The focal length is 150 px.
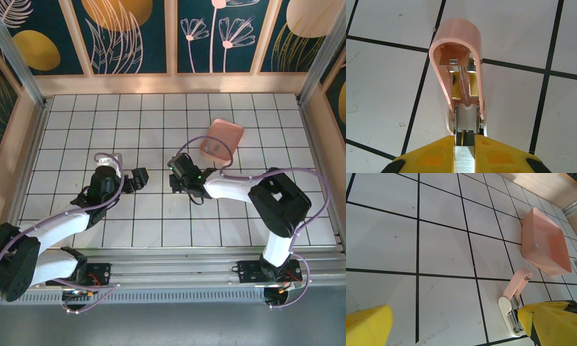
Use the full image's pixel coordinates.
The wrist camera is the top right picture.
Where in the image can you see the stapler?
[460,68]

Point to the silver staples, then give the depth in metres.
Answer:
(464, 165), 0.084 metres

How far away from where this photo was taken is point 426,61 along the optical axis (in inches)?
5.39

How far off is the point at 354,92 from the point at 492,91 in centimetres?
13.3

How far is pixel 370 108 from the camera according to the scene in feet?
0.463

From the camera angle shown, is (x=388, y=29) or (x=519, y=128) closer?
(x=519, y=128)

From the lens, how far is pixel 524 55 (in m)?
0.121

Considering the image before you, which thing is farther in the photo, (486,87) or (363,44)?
(363,44)

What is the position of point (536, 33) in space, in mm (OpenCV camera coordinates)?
(61, -43, 122)

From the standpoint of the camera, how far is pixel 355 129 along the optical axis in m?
0.141

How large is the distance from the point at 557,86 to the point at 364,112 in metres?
0.170

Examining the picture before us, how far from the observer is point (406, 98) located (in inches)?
5.33

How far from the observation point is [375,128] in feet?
0.449

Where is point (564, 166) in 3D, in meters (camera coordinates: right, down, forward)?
(0.073, 0.057, 0.105)

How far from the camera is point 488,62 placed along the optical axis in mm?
126

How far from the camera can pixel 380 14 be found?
0.155m

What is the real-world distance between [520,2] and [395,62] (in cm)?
12.4

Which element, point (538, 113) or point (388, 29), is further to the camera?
point (388, 29)

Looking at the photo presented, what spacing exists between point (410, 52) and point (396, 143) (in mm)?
84
